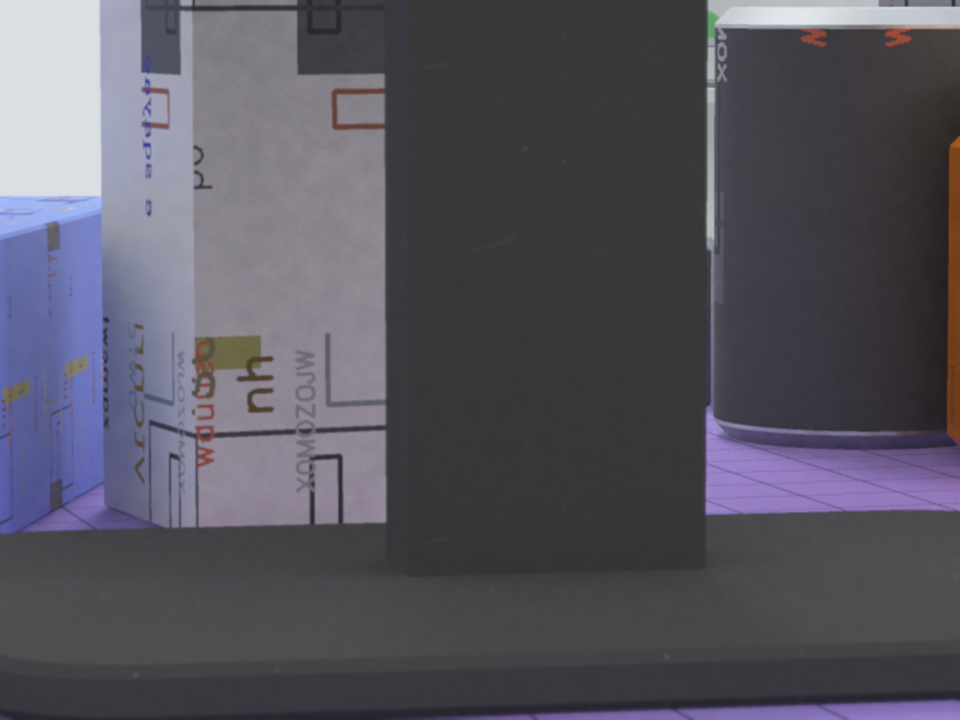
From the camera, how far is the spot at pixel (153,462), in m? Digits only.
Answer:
0.907
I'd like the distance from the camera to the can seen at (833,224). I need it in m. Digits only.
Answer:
1.048
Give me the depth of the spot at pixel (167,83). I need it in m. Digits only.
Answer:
0.889
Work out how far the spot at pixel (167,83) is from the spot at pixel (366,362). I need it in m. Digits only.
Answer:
0.072
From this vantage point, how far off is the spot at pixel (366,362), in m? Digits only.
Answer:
0.894
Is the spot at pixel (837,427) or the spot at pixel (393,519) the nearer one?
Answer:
spot at pixel (393,519)
